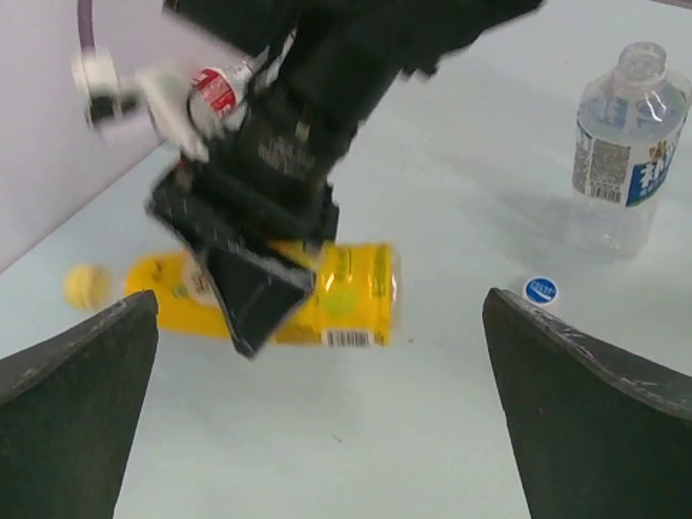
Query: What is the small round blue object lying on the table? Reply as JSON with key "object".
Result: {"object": "bottle cap"}
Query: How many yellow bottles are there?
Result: There is one yellow bottle.
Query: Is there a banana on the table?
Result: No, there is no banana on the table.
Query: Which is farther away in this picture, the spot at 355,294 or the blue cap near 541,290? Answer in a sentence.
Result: Between the spot at 355,294 and the blue cap near 541,290, the more distant from the lens is the blue cap near 541,290.
